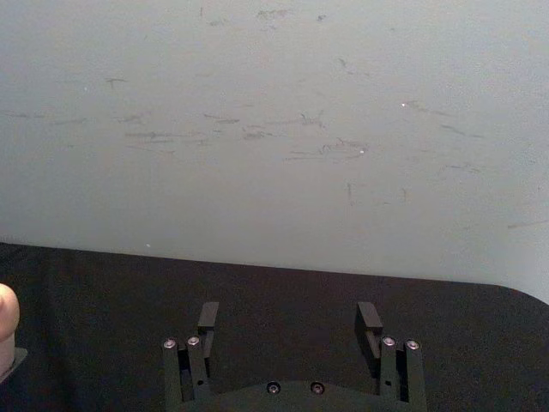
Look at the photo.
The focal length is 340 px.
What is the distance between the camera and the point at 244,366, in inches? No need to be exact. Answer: I'd estimate 11 in.
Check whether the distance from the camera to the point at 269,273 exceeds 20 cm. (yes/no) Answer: yes
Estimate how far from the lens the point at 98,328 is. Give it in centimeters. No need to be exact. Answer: Its depth is about 32 cm.
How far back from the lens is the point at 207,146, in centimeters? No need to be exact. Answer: It's about 39 cm away.
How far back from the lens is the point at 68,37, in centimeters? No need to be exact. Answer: Estimated at 36 cm.
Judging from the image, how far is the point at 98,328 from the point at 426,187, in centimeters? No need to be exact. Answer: Straight line: 37 cm.
